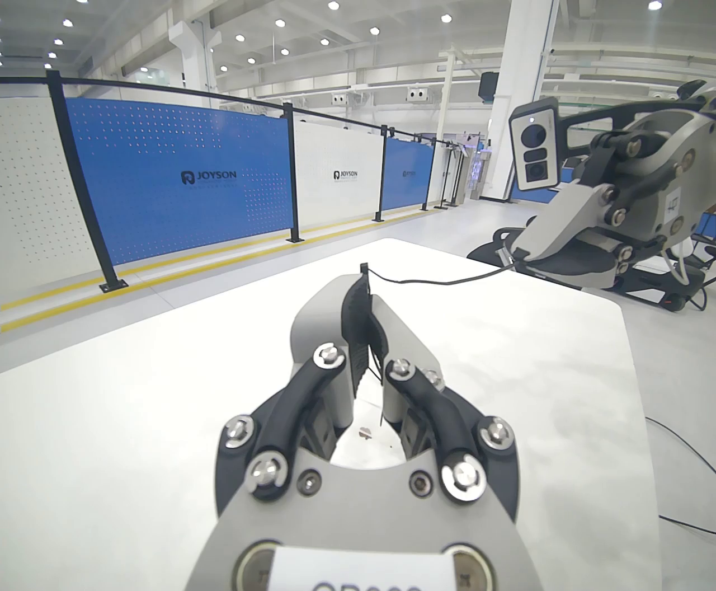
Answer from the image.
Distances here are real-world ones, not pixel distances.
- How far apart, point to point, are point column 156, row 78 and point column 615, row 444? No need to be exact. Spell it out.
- eight hundred sixty-four centimetres
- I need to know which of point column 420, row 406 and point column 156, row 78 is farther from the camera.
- point column 156, row 78
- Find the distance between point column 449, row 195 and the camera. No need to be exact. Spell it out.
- four hundred ninety-one centimetres
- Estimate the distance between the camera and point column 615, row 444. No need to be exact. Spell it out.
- twenty-five centimetres
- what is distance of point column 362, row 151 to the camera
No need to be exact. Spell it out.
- two hundred ninety-one centimetres
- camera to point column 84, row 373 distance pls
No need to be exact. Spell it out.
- twenty-eight centimetres
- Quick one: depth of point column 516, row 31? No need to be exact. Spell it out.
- four hundred twenty-three centimetres
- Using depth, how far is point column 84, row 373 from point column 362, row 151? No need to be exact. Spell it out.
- three hundred thirteen centimetres
